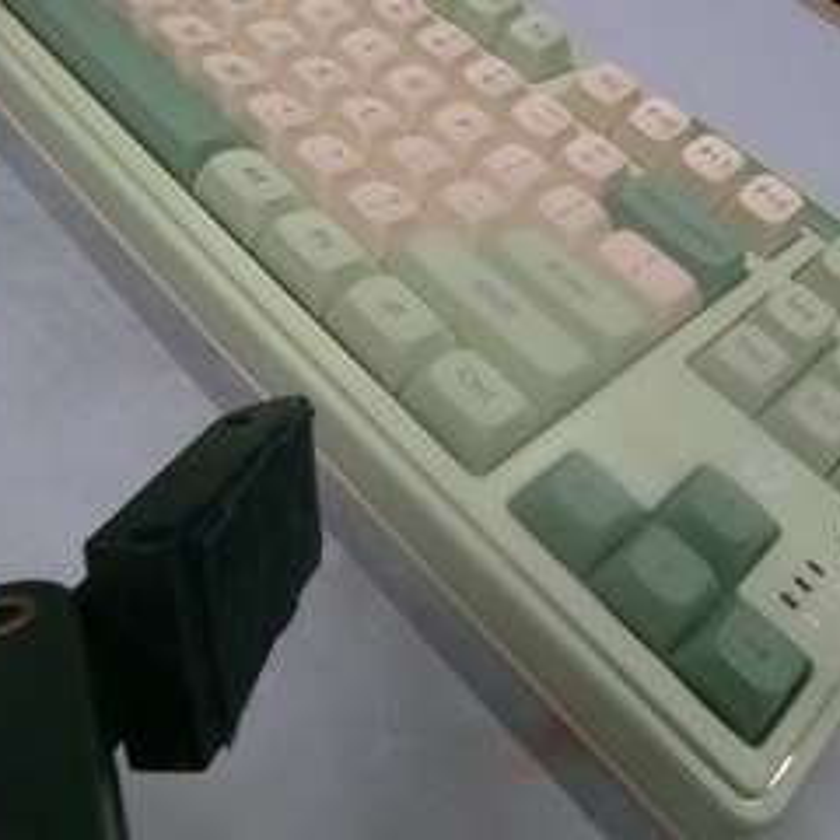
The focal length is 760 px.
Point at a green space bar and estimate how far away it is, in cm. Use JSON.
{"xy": [183, 131], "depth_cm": 16.7}
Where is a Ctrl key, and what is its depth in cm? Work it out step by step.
Location: (460, 397)
Endpoints: (428, 365), (512, 449)
Size in the image = √((512 - 428)² + (449 - 365)²) = 119 px
True size ≈ 2.2 cm
Depth = focal length · true size / size in the image = 760 · 2.2 / 119 = 14.1 cm
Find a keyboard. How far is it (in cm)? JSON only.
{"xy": [589, 330], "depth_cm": 15.9}
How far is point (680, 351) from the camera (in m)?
0.169
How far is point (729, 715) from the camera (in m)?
0.123
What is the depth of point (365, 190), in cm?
16.8
